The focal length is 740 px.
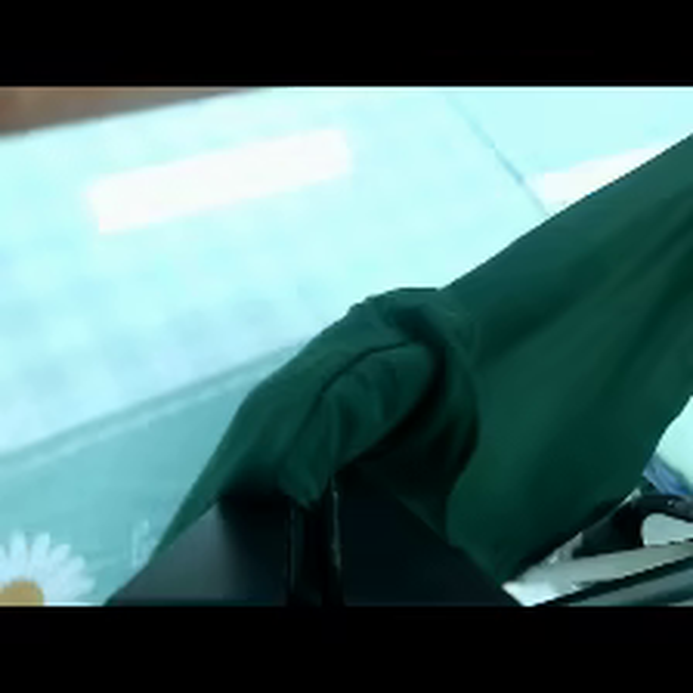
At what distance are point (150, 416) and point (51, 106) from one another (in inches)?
15.79

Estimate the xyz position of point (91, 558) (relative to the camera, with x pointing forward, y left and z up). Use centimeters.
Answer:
(63.0, 19.7, -17.0)

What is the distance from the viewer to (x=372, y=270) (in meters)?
0.876

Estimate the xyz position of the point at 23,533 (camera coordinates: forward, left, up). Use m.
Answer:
(0.624, 0.252, -0.147)

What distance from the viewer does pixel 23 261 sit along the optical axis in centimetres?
75.0

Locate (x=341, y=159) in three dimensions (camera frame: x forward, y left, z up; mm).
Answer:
(949, -24, 255)

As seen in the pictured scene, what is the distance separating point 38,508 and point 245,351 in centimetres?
25.4

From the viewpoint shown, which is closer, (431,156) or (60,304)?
(60,304)

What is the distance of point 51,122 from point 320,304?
370 mm

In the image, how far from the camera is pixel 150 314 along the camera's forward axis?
76.3 centimetres

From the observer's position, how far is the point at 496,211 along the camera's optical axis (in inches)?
38.81

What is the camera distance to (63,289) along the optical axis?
0.748 m

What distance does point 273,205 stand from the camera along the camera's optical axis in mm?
881

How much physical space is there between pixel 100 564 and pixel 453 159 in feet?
2.266

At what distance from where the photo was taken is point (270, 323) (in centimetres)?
80.0

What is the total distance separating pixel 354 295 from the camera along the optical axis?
2.791 ft

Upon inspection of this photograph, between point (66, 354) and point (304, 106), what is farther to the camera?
point (304, 106)

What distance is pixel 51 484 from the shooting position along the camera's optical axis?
651 mm

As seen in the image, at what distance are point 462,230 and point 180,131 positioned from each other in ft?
1.215

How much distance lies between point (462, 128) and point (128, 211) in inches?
19.61

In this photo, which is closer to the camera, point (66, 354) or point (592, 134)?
point (66, 354)
